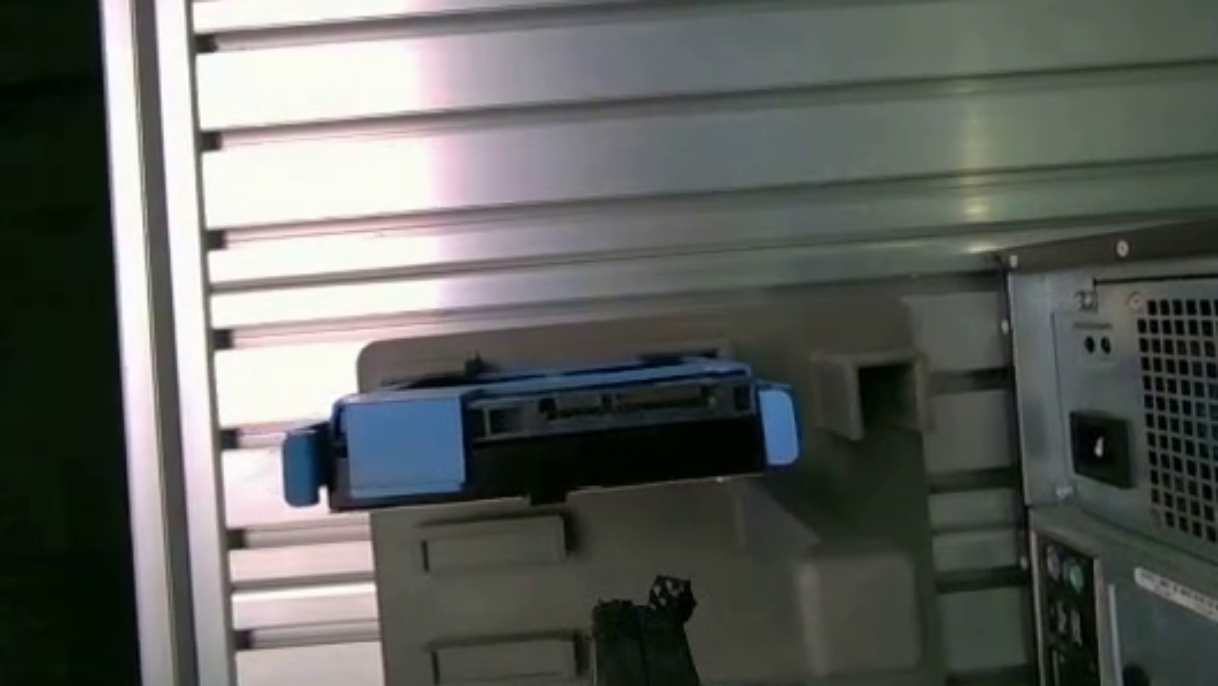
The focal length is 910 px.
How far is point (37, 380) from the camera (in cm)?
115.4
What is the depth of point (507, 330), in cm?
35.6
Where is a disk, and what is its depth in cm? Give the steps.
Location: (537, 433)
Endpoints: (281, 454), (795, 415)
Size in the image = √((795 − 281)² + (454 − 415)²) = 515 px
True size ≈ 11.2 cm
Depth = focal length × true size ÷ size in the image = 910 × 11.2 ÷ 515 = 19.8 cm
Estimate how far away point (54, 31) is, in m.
1.172
